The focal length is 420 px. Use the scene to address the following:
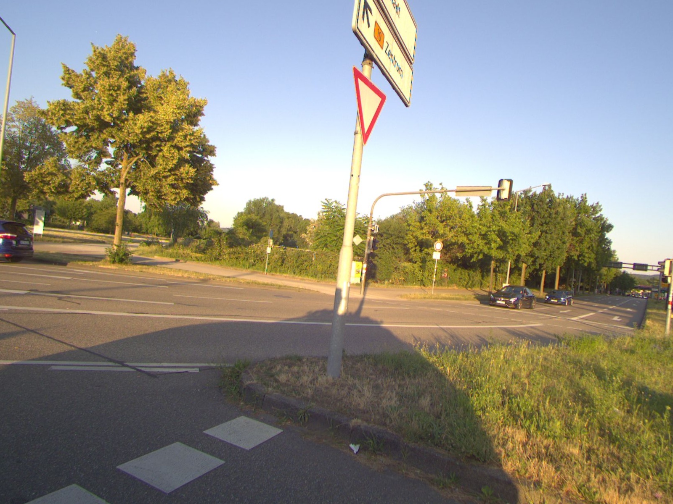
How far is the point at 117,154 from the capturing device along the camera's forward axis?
21120 millimetres

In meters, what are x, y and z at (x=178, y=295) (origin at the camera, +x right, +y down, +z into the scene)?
(-4.80, 1.29, 12.94)

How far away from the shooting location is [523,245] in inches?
1316

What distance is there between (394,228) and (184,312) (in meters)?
24.4

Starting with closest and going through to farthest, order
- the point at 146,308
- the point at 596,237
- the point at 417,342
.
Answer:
the point at 417,342 < the point at 146,308 < the point at 596,237

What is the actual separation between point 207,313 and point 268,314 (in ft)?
5.46

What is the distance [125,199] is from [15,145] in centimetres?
1168

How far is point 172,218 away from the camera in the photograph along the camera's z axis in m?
48.2

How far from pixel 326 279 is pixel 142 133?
1600cm

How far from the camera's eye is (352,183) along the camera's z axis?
4824 mm

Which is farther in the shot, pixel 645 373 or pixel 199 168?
pixel 199 168

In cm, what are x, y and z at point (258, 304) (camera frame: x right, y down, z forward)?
(-240, 158, 1302)

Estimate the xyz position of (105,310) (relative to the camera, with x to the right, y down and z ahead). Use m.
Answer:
(-4.65, 1.15, 8.61)

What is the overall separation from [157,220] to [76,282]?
42.1 m

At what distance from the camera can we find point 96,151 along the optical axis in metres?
21.3

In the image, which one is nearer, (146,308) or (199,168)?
(146,308)

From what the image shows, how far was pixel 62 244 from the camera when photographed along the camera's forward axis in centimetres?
3110

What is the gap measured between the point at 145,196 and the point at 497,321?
56.1ft

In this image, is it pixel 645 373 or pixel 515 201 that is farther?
pixel 515 201

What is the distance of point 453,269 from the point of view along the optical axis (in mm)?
39968

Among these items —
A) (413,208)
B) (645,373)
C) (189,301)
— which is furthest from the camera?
(413,208)

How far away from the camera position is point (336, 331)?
931 centimetres

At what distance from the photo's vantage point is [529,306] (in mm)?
26157
